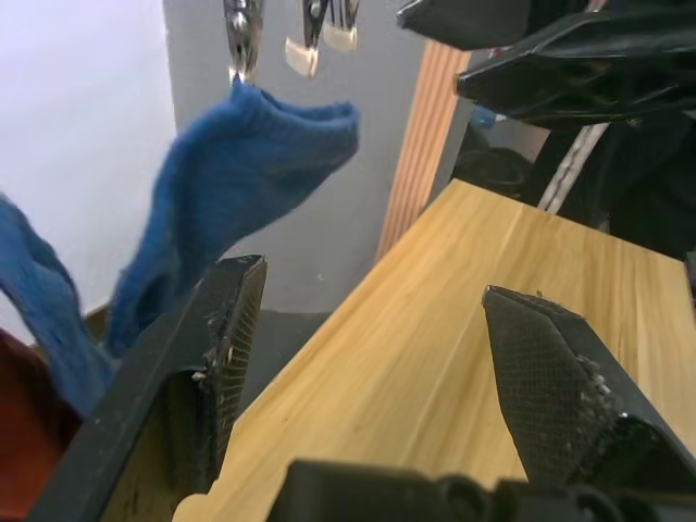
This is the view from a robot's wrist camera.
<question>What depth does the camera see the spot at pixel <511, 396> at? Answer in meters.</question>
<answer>Maybe 0.088 m.</answer>
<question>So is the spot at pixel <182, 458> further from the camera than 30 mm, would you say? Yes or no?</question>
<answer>yes</answer>
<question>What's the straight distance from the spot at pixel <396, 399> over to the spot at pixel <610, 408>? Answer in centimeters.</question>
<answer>approx 25.6 cm</answer>
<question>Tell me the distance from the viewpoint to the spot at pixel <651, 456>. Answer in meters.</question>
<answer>Somewhere near 0.058 m.</answer>
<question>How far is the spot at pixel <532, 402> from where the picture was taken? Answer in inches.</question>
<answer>Close to 3.1 in.</answer>
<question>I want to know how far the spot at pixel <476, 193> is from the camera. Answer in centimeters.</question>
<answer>About 62.0 cm.</answer>
